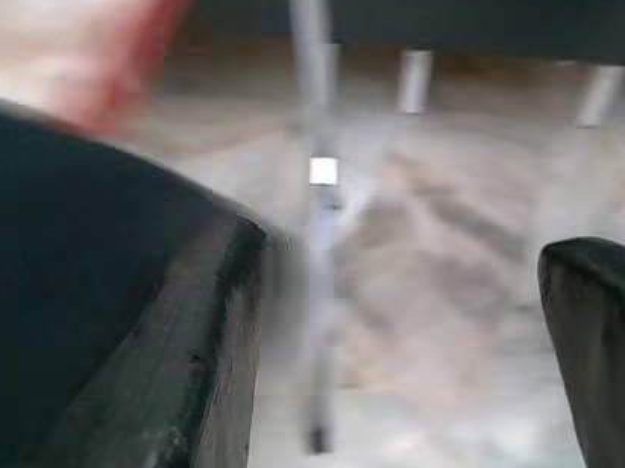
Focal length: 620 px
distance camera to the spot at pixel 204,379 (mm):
63
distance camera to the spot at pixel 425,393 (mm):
868
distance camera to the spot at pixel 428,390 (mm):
871
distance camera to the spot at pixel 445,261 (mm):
1019
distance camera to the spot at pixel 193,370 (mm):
63
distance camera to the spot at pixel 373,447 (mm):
823
